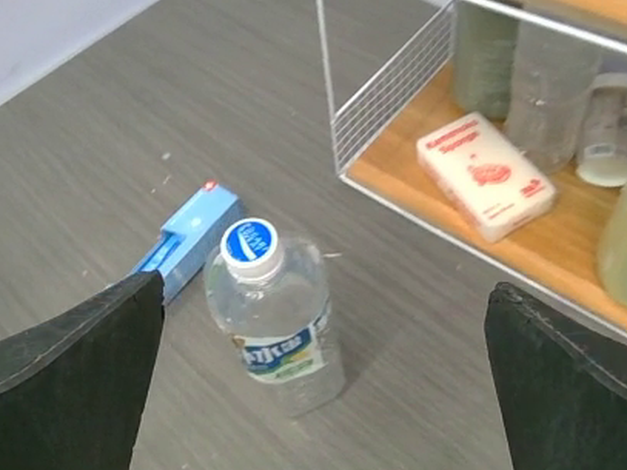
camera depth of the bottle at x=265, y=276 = 31.1cm.
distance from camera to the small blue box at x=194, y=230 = 51.9cm.
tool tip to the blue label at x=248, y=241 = 16.4cm.
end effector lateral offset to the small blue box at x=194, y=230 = Left: 11.6cm.
